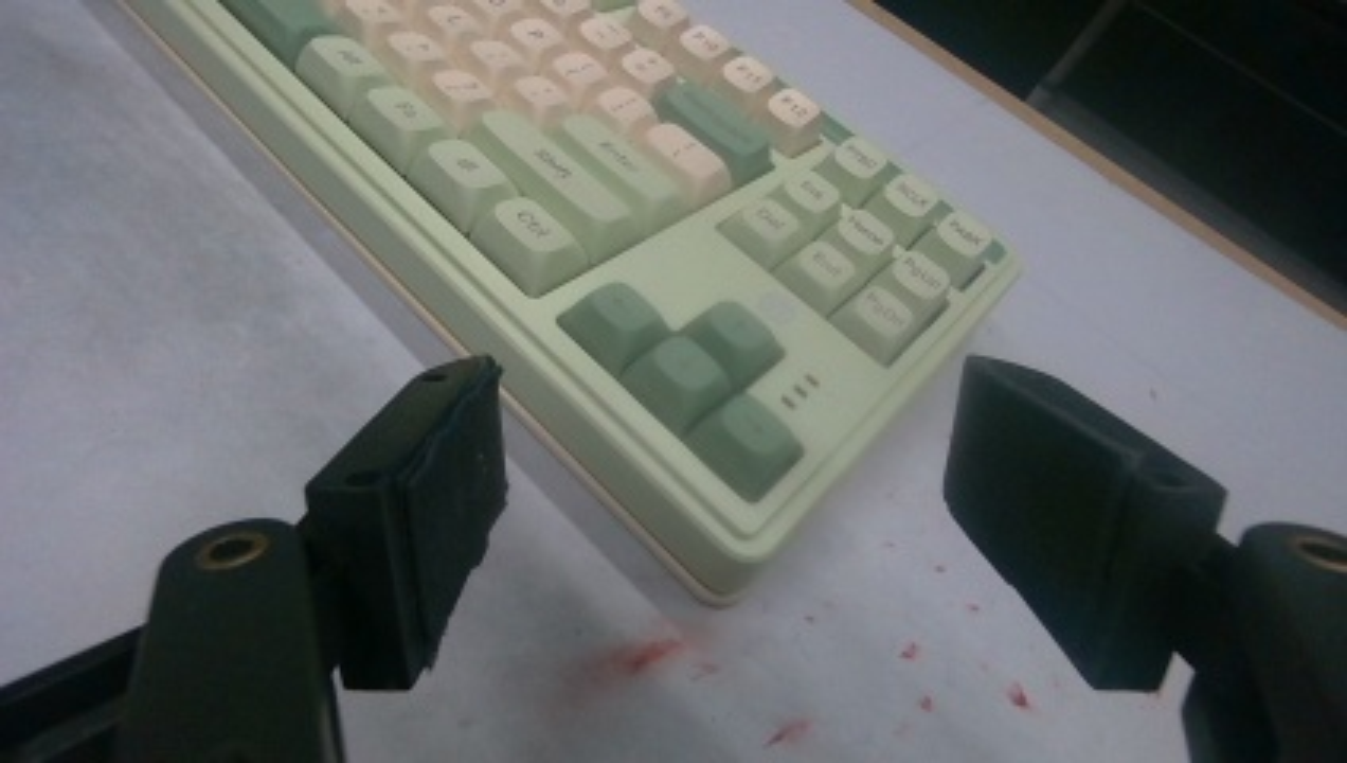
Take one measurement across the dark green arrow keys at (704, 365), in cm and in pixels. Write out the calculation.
Real span: about 5.4 cm
Edges: (617, 283), (799, 456)
Span in pixels = sqrt((799 - 617)^2 + (456 - 283)^2) = 251 px
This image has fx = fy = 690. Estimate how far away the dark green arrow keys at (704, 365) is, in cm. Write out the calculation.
Distance from the camera = focal length * real span / span in pixels = 690 * 5.4 / 251 = 14.8 cm
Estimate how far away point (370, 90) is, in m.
0.167
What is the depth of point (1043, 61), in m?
1.441
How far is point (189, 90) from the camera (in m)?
0.189
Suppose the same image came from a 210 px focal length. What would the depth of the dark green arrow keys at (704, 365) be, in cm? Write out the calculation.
Distance from the camera = focal length * real span / span in pixels = 210 * 5.4 / 251 = 4.5 cm
